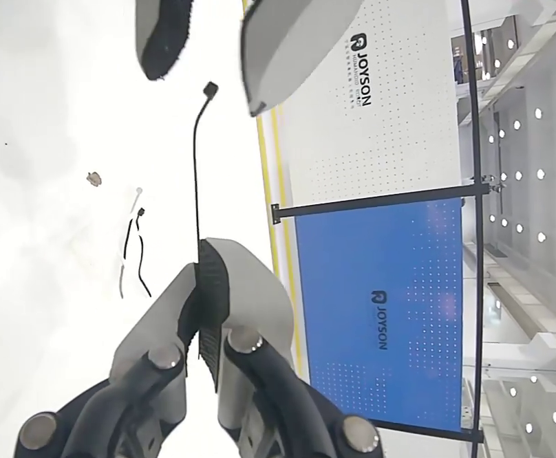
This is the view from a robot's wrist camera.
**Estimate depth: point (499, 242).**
I'd estimate 6.41m.

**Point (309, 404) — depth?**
The camera is 0.07m from point (309, 404).

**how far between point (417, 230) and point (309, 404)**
About 1.99m apart.

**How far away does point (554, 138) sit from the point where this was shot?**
Maybe 5.33m.

